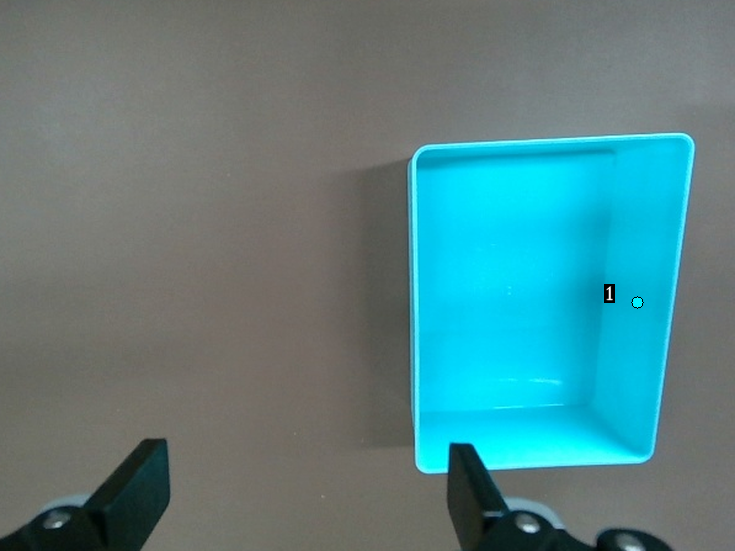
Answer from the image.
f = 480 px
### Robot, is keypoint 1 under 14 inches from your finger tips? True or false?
False.

